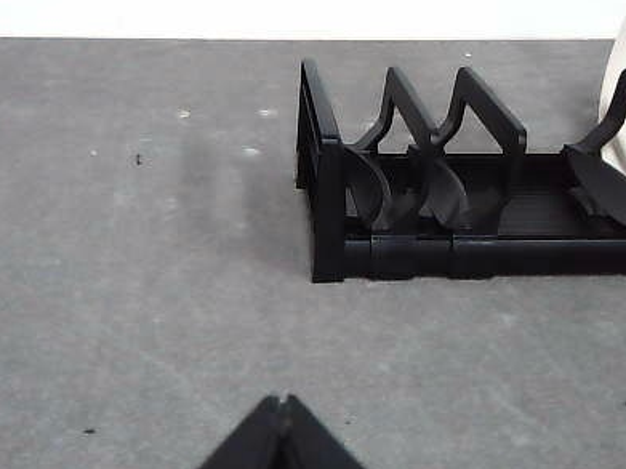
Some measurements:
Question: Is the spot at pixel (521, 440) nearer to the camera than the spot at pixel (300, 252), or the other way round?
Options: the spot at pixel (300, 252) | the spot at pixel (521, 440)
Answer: the spot at pixel (521, 440)

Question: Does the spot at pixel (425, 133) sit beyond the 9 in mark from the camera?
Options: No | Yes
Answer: Yes

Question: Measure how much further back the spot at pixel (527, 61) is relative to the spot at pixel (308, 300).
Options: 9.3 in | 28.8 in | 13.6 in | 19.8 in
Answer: 13.6 in

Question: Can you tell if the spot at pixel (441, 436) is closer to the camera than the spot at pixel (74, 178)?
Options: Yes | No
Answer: Yes

